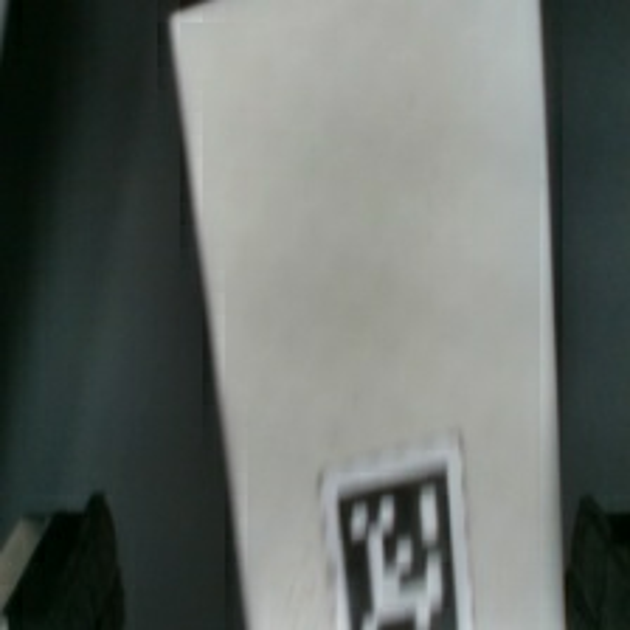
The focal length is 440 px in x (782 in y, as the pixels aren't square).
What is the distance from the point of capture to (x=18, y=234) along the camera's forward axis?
11.2 cm

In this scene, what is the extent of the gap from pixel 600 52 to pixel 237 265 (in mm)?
84

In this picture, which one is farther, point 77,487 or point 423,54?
point 77,487

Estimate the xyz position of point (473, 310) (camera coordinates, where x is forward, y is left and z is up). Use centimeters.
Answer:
(7.9, -2.8, 0.0)

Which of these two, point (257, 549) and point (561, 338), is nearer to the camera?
point (257, 549)

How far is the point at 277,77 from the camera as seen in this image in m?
0.08

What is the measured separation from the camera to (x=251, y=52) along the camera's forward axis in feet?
0.25

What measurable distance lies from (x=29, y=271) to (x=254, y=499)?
0.237 ft

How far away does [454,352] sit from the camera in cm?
8.0

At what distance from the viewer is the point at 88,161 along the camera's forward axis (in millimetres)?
108

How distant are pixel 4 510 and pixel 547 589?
136 mm

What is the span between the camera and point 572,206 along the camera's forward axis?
10.3 cm

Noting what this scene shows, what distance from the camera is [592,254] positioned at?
0.10 meters

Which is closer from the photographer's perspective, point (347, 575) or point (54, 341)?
point (347, 575)

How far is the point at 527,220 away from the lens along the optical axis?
0.08 m

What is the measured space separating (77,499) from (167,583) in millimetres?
27

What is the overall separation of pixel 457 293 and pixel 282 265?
0.103 feet

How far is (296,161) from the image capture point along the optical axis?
0.08 metres

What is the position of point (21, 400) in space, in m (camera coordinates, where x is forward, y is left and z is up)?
(0.118, 0.079, -0.014)

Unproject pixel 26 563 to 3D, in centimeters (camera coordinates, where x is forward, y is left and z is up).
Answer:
(6.6, 4.3, -2.1)
